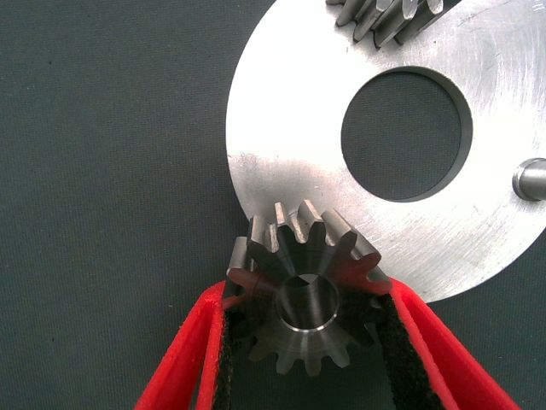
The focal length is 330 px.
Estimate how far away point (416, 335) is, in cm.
7.0
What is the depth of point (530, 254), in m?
0.138
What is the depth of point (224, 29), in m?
0.121
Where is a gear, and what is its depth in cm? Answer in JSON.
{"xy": [294, 260], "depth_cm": 7.7}
